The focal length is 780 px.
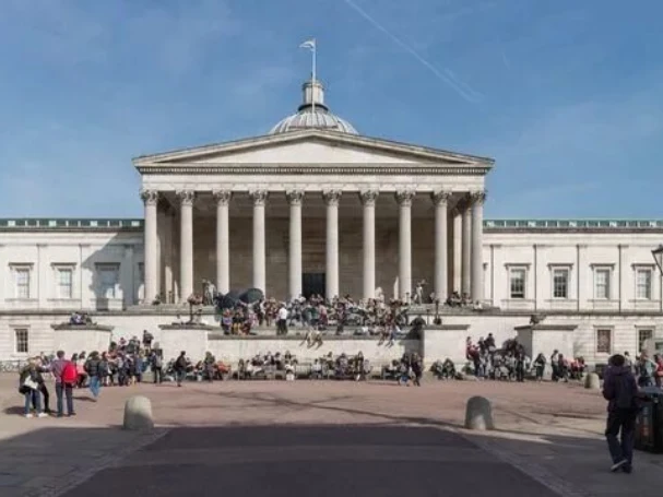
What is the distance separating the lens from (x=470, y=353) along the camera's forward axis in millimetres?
40534

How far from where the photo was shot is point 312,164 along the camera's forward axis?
185 ft

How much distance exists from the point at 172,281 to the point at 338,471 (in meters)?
48.9

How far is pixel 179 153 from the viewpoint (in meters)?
55.6

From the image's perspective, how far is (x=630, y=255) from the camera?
67635 millimetres

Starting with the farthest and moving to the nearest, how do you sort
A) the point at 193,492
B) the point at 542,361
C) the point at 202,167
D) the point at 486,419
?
1. the point at 202,167
2. the point at 542,361
3. the point at 486,419
4. the point at 193,492

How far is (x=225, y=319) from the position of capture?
44.8 metres

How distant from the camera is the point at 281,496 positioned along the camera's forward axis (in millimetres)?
10922

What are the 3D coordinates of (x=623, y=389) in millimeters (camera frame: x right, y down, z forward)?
(4915, 2376, 13357)

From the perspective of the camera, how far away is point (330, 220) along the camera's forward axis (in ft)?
183

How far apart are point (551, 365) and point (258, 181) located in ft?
82.5

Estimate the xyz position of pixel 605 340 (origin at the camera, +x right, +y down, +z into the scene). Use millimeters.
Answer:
(22821, 7640, 65932)

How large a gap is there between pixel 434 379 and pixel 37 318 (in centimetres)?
3909

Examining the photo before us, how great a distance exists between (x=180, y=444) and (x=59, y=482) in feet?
14.1

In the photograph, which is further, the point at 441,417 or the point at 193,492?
the point at 441,417

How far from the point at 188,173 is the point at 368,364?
23224 mm

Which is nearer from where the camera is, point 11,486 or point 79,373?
point 11,486

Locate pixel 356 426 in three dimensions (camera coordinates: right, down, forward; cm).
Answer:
(62, 439, 1932)

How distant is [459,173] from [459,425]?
38.6 metres

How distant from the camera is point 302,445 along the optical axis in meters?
16.0

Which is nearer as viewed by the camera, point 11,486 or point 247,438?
point 11,486

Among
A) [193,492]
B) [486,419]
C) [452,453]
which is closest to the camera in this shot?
[193,492]

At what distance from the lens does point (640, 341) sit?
215ft
